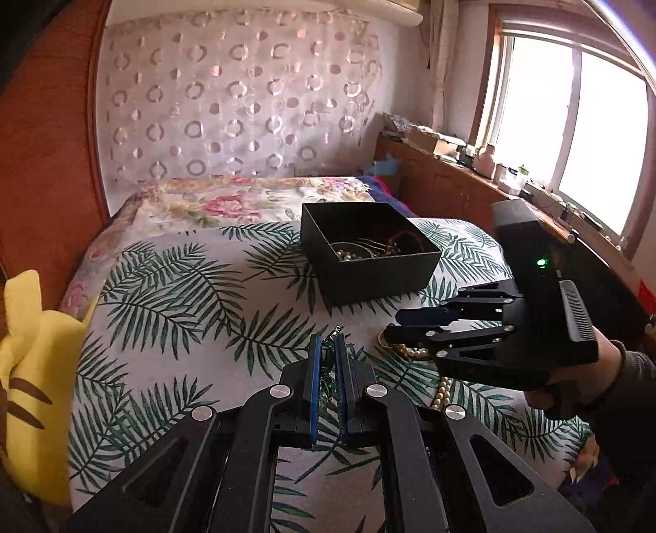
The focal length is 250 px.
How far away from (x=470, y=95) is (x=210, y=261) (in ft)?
7.493

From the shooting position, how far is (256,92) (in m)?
1.490

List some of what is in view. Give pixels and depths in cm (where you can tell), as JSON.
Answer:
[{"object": "palm-leaf bedspread", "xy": [172, 295], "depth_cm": 23.4}, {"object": "yellow plush toy", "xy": [29, 361]}, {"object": "bright window", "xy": [574, 131]}, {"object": "black box", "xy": [369, 263], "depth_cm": 23.0}, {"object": "circle-patterned curtain", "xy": [230, 103], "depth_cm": 146.7}]

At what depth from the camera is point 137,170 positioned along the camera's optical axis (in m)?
1.463

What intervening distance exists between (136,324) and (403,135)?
2241 mm

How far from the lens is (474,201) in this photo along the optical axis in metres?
1.324

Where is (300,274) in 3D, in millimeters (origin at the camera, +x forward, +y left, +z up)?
(288, 31, 5)

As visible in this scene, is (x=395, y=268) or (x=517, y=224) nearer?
(x=517, y=224)

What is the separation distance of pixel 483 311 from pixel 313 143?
2111mm

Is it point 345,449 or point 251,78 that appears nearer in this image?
point 345,449

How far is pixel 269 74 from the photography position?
141.5 centimetres

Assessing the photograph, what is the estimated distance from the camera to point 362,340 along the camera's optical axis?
0.228 metres

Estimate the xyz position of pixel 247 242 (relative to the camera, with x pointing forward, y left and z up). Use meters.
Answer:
(0.327, 0.109, 0.050)

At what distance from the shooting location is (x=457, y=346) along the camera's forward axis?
0.525 ft

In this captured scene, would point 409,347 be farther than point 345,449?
Yes

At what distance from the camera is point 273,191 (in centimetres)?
122.5

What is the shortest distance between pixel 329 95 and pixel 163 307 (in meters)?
2.117

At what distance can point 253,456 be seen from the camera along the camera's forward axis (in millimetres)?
48
